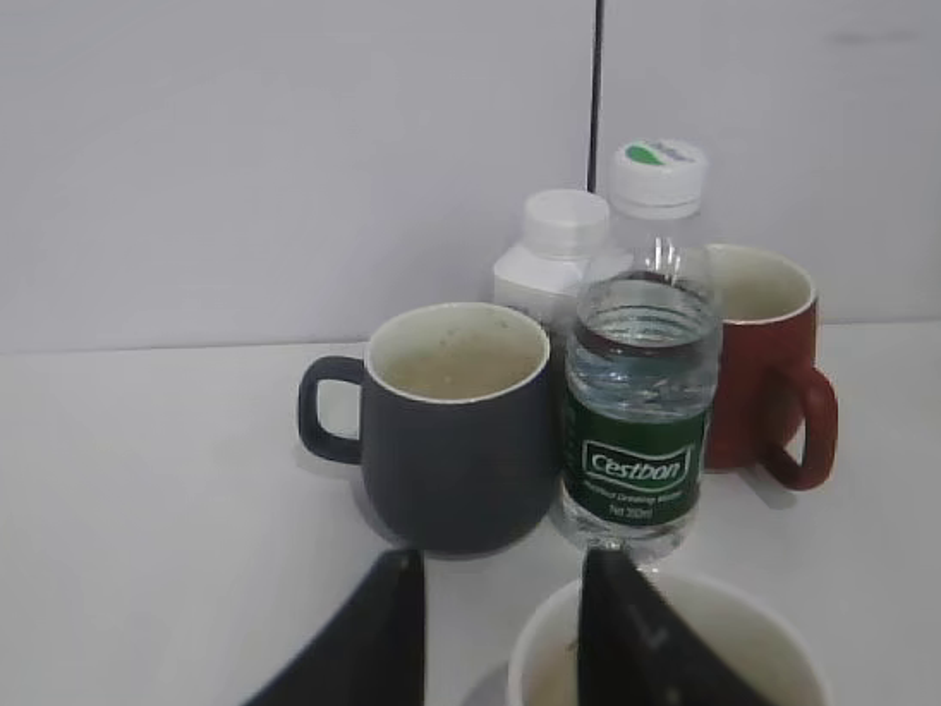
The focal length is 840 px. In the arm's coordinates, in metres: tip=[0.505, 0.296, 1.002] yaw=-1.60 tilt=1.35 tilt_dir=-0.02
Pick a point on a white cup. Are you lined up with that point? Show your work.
White cup: pixel (756, 662)
Where the gripper would land if lowered vertically: below the picture
Gap right in the picture ~ 0.071 m
Gap up in the picture ~ 0.071 m
Picture right, in the arm's axes = (cos(yaw), sin(yaw)) = (cos(-1.60), sin(-1.60)) = (-0.029, -1.000)
Picture up, in the arm's axes = (-sin(yaw), cos(yaw)) = (1.000, -0.029)
Move = gap right * picture right + gap up * picture up = 0.071 * (-0.029, -1.000) + 0.071 * (1.000, -0.029) = (0.069, -0.073) m
Target = tip + move = (0.505, 0.296) + (0.069, -0.073) = (0.574, 0.223) m
Distance to move = sqrt(0.069**2 + (-0.073)**2) = 0.100 m
Lined up (within 0.02 m)? 0.100 >= 0.02, so no
